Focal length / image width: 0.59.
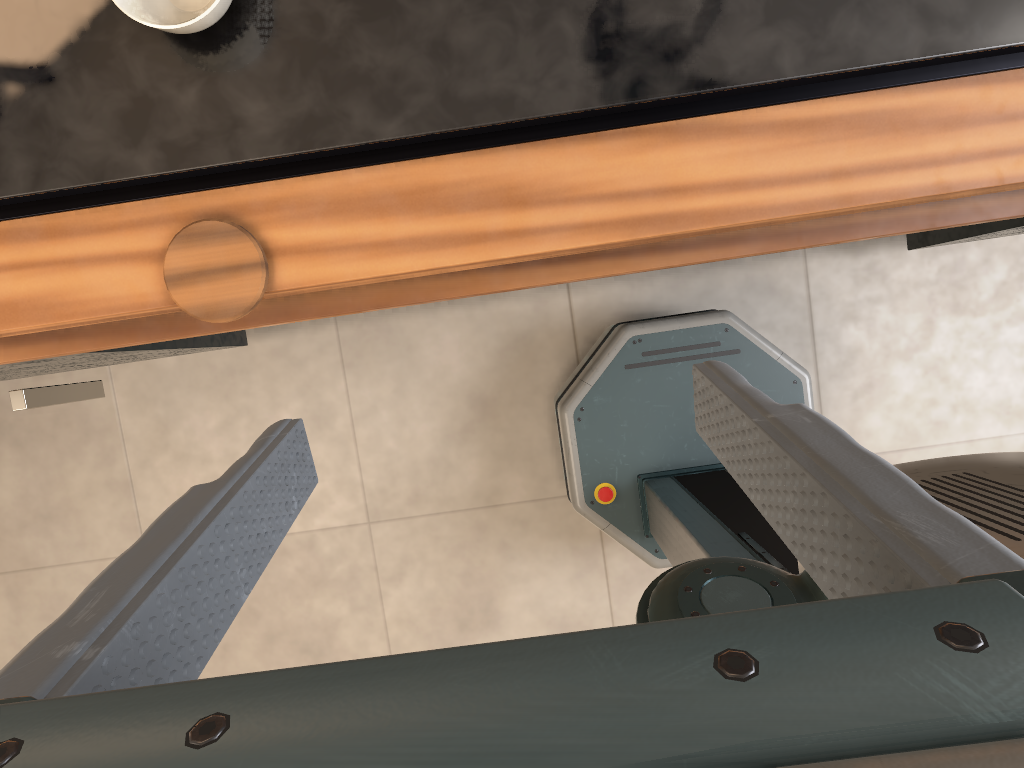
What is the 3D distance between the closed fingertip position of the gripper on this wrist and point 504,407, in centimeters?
139.5

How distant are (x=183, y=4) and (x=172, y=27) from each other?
0.202 ft

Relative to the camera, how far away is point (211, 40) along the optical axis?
62.1 centimetres

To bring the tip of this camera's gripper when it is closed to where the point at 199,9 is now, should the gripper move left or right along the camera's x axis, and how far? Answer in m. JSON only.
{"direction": "left", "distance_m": 0.304}

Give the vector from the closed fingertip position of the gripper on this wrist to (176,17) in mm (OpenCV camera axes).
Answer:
(-325, -372, 400)

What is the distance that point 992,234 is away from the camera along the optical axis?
125.1cm

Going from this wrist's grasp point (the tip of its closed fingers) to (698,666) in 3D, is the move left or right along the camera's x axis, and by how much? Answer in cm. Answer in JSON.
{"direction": "right", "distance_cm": 2.4}

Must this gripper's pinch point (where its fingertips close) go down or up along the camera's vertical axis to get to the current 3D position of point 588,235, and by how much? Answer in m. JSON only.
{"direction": "up", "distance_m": 0.171}

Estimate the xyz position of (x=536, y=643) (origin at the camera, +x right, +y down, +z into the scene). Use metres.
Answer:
(0.003, 0.031, 0.075)

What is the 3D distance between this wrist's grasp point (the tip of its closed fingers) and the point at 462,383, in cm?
139.6

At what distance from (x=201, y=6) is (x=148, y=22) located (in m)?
0.06

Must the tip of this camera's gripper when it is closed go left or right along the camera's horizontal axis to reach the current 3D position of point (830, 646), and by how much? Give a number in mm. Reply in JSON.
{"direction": "right", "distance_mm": 39}

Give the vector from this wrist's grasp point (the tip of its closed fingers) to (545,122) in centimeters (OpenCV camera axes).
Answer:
(3.8, -28.4, 43.5)

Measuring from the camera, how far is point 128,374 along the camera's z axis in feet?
5.27

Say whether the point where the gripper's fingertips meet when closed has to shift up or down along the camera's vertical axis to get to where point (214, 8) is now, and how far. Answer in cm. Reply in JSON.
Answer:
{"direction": "up", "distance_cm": 35.9}

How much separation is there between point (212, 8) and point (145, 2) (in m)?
0.09

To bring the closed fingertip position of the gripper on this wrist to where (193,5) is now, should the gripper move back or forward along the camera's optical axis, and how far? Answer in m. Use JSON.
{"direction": "forward", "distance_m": 0.404}

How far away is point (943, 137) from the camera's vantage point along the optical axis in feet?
2.12

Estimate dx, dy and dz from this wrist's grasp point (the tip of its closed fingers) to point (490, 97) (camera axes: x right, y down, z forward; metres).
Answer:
(-0.018, -0.301, 0.415)

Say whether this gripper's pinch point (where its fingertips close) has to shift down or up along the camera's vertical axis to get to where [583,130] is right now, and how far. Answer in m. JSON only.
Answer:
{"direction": "up", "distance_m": 0.278}
